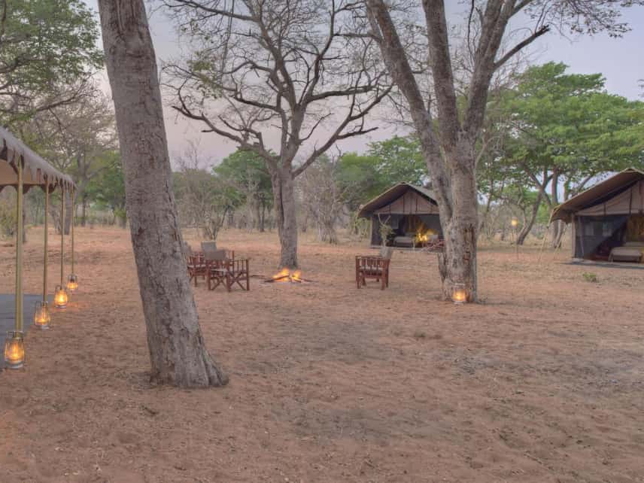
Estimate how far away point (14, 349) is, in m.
4.430
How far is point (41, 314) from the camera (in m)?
6.121
